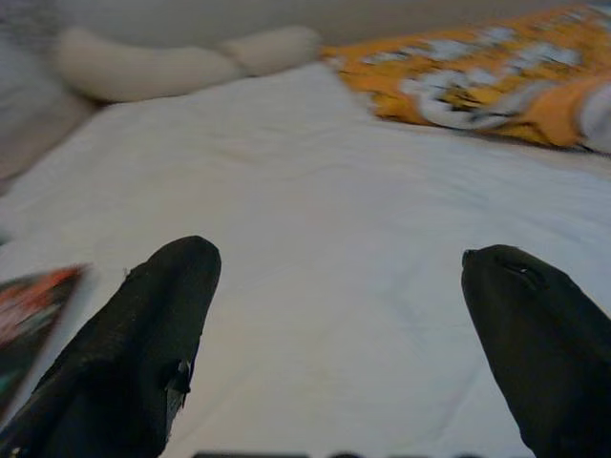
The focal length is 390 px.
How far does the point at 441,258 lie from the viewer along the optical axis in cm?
40.4

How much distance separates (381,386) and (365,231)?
0.198 m

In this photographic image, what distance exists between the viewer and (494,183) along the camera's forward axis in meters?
0.503

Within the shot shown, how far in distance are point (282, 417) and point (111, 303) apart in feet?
0.849

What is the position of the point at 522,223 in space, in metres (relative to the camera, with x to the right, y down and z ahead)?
(0.235, -0.009, 0.430)

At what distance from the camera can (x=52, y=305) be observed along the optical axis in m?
0.406

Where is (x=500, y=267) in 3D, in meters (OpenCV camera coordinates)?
(0.042, 0.008, 0.086)

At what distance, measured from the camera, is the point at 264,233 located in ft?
1.602

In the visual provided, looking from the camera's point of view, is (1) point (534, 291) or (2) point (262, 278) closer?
(1) point (534, 291)

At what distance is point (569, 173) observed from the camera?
494 millimetres

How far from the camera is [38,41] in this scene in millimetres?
1056

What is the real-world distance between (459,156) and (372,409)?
1.345 ft

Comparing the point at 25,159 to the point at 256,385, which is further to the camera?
the point at 25,159

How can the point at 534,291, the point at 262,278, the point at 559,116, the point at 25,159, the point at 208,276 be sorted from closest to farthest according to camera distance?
the point at 534,291
the point at 208,276
the point at 262,278
the point at 559,116
the point at 25,159

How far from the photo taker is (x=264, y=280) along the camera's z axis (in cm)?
41.5

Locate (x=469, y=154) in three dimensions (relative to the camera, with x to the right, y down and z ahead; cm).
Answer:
(23.5, -11.4, 57.5)

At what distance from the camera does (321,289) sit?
0.392 metres

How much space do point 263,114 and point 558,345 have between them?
0.875 meters

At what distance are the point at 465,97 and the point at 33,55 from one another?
1068 millimetres

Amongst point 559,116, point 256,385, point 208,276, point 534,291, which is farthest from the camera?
point 559,116

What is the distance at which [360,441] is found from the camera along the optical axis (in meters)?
0.277

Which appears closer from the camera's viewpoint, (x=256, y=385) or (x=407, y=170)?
(x=256, y=385)

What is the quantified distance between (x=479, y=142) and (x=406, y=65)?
1.531ft
